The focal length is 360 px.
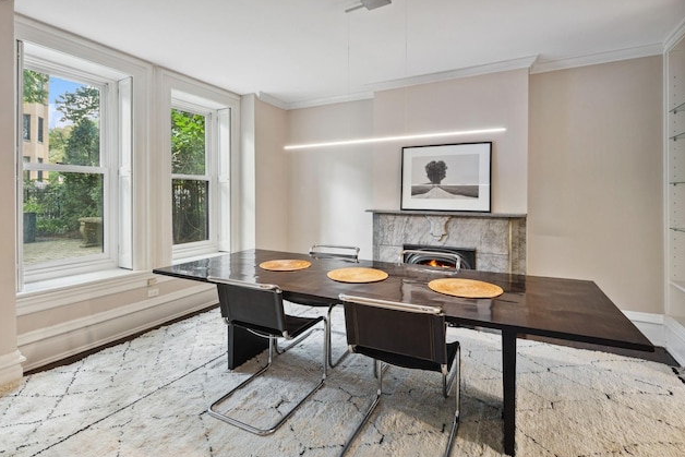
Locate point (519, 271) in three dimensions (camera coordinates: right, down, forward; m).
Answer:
(1.68, 0.41, 3.44)

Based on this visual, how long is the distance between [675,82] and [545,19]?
130cm

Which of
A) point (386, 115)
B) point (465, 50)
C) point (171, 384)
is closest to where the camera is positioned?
point (171, 384)

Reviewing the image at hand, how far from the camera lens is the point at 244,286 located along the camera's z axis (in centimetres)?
201

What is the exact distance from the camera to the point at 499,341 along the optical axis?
10.1 feet

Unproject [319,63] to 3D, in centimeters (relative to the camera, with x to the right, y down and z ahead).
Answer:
(-23, -159, 349)

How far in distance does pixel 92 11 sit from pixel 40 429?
262cm

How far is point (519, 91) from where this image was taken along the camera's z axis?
11.2ft

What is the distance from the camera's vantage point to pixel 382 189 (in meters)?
4.10

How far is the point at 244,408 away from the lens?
2.10 metres

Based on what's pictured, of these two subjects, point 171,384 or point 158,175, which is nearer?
point 171,384

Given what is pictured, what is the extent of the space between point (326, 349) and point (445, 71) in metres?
2.92

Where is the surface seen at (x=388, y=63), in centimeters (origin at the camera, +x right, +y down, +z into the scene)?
(44, -158, 347)

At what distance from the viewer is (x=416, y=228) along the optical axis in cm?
388

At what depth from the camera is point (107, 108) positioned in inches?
132

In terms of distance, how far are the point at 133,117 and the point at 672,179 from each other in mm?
4667

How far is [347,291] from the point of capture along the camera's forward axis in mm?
2009

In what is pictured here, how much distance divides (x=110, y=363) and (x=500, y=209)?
11.6ft

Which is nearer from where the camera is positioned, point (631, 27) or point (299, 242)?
point (631, 27)

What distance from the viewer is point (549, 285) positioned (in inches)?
82.2

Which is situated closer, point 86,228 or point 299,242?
point 86,228

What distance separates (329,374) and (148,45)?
3.02 metres

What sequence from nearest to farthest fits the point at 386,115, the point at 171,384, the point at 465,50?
the point at 171,384 → the point at 465,50 → the point at 386,115
